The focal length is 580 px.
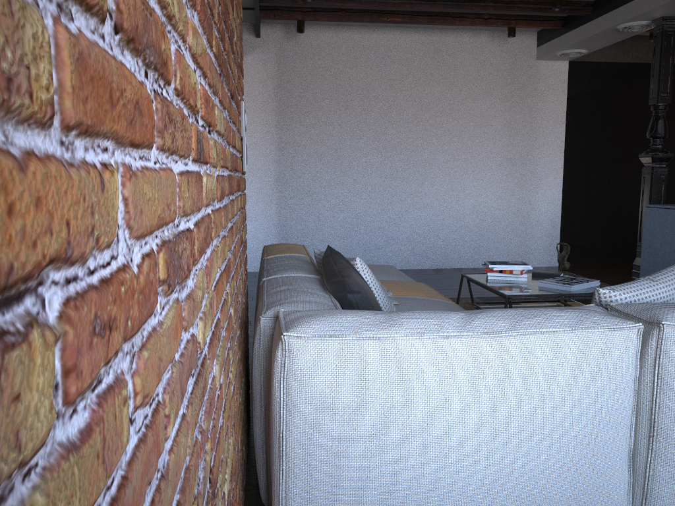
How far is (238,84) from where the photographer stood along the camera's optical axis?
202 cm

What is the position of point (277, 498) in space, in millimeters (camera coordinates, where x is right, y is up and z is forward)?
(-164, -658, 1591)

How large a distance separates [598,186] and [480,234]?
3108mm

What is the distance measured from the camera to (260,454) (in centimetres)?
186

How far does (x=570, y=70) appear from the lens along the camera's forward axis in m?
7.37

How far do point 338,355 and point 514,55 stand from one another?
6.14 meters

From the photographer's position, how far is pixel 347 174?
262 inches

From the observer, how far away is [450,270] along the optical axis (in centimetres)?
679

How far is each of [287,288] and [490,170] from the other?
523cm

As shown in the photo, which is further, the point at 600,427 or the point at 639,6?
the point at 639,6

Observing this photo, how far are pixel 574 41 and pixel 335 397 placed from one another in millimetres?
5614

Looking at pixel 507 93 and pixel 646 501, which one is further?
pixel 507 93

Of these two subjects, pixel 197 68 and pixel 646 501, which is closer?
pixel 197 68

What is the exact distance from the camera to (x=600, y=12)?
5.44 metres

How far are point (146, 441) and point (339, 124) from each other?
636 cm

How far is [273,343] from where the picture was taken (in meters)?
1.64

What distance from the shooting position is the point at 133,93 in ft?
1.32

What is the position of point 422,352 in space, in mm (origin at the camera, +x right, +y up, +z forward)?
(227, -254, 1556)

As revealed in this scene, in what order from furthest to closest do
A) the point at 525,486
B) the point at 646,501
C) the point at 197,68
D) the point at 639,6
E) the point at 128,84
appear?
the point at 639,6
the point at 646,501
the point at 525,486
the point at 197,68
the point at 128,84

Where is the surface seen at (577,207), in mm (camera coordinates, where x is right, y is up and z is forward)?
(3908, 807, 9508)

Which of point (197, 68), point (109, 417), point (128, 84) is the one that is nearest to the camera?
point (109, 417)

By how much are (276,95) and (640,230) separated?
3912mm

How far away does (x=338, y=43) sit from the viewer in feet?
21.2
